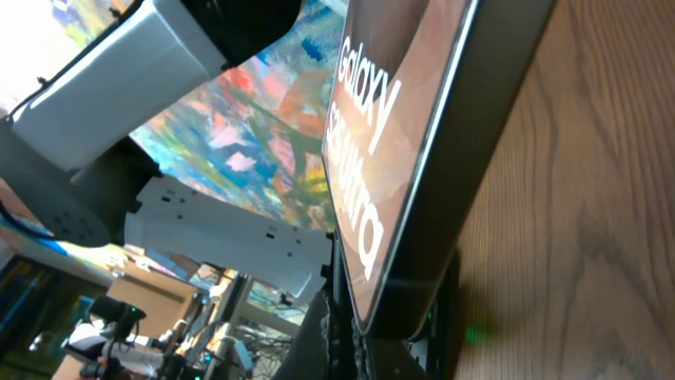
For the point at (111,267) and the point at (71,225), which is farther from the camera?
the point at (111,267)
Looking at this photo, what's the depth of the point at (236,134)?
45.8 in
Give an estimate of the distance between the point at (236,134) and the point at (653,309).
43.7 in
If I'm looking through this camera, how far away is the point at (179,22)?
7.6 in
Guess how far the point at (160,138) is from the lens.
51.6 in
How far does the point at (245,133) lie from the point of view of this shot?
45.1 in
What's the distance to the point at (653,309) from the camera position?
9.5 in
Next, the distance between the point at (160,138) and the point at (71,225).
44.6 in
